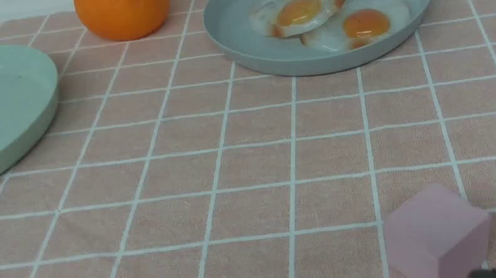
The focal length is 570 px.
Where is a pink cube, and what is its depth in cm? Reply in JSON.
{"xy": [435, 228], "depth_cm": 25.4}
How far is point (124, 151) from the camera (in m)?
0.383
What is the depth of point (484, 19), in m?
0.439
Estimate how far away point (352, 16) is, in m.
0.452
